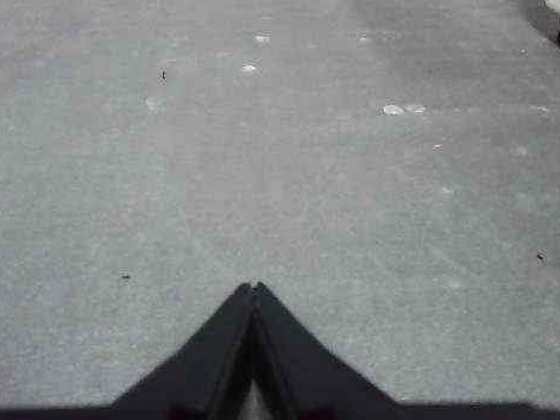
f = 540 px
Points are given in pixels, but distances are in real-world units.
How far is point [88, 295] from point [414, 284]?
16.5 cm.
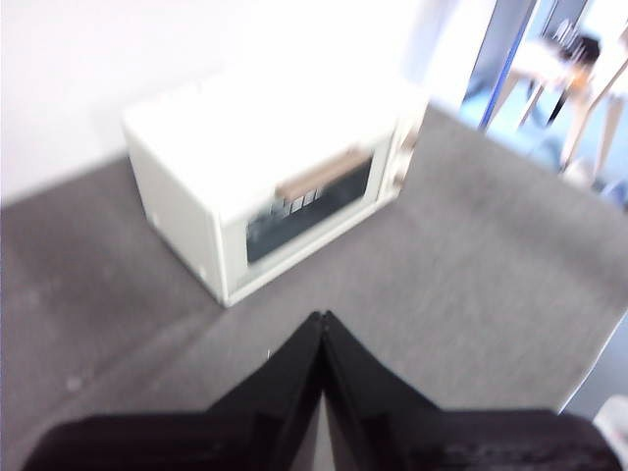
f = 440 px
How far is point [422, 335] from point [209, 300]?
30.6 cm.
